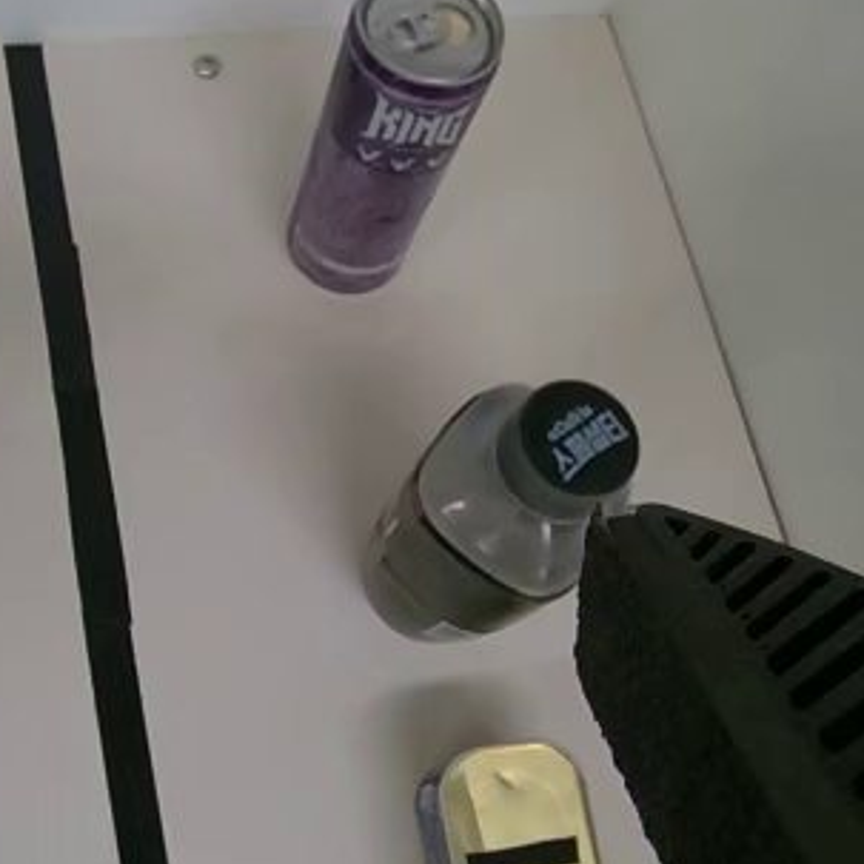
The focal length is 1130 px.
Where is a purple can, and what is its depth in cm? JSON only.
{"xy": [392, 129], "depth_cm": 40.9}
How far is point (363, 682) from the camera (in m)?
0.466
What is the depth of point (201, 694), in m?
0.454
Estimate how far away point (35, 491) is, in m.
0.473
